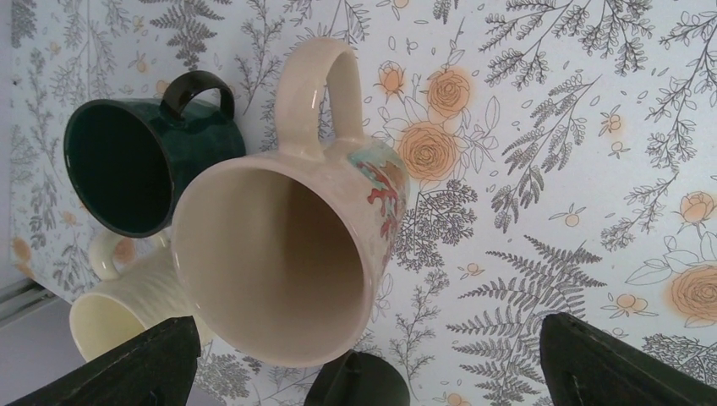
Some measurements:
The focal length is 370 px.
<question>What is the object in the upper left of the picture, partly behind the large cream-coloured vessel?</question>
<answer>A dark green mug</answer>
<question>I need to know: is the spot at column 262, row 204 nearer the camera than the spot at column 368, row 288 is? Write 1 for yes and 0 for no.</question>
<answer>0</answer>
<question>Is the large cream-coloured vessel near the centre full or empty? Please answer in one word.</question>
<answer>Empty</answer>
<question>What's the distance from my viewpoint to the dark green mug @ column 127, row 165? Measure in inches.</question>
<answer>10.5 inches.</answer>
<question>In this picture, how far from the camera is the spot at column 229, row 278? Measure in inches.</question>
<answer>7.1 inches.</answer>
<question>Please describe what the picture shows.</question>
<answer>Several cream and dark-coloured mugs are seen against a white surface patterned with orange flowers and grey foliage, with dark gripper fingers at the lower edge.</answer>
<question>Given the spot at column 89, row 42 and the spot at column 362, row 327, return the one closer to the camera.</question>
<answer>The spot at column 362, row 327.</answer>
